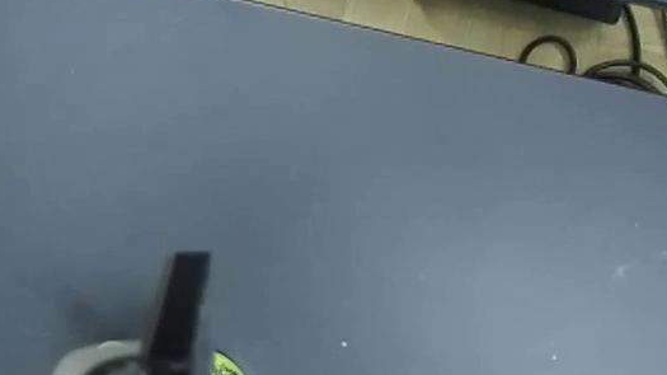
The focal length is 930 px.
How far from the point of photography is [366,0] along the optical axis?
4.891 feet

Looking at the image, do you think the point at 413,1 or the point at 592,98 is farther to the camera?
the point at 413,1

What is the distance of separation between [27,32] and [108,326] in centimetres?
20.1

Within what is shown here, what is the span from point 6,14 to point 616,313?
17.78 inches

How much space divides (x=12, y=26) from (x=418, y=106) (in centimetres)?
26.7

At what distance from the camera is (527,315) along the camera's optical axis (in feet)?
2.115

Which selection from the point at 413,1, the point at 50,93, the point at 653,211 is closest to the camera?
the point at 50,93

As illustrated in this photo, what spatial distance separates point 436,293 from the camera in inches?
25.08

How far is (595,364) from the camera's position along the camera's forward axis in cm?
65.5

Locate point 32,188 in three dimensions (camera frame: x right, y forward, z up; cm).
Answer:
(-19.8, 60.5, -0.1)

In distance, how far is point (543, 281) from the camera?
64.1cm

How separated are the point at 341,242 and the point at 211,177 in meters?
0.097

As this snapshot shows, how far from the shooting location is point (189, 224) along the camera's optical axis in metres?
0.617

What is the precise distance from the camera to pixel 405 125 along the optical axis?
0.615 metres

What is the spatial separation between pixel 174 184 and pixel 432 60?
0.615 ft

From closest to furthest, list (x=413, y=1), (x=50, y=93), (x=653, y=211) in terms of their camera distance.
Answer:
(x=50, y=93) → (x=653, y=211) → (x=413, y=1)

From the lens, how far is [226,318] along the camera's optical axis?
2.065 feet

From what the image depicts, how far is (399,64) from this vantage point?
0.608 meters

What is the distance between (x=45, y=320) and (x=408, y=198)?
25.8 centimetres

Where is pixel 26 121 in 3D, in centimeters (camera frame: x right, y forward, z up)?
(-20.0, 59.7, 4.3)

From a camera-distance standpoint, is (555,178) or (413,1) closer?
(555,178)

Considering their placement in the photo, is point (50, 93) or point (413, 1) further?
point (413, 1)

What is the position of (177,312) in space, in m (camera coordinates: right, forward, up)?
(-0.023, 0.133, -0.018)
